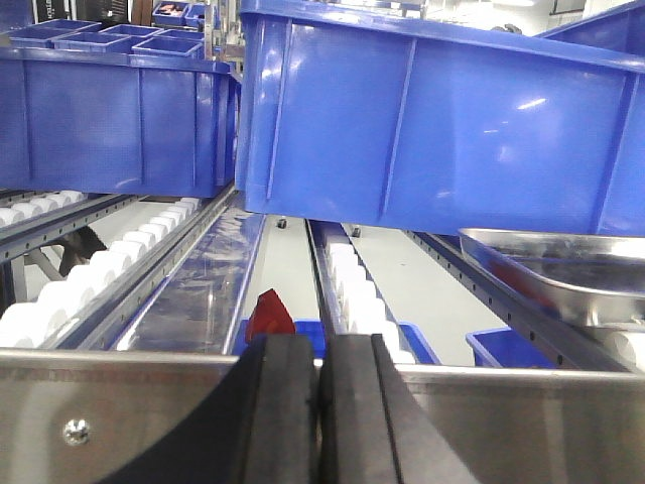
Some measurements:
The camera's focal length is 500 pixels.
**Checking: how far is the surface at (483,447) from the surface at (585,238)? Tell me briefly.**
About 31.0 cm.

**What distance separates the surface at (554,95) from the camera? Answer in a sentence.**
The depth is 42.6 cm.

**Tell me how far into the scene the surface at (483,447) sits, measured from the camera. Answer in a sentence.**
It's about 17.4 cm away.

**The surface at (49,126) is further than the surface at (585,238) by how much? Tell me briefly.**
By about 19.2 cm.

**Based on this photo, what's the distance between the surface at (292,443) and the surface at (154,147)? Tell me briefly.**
roughly 61.2 cm

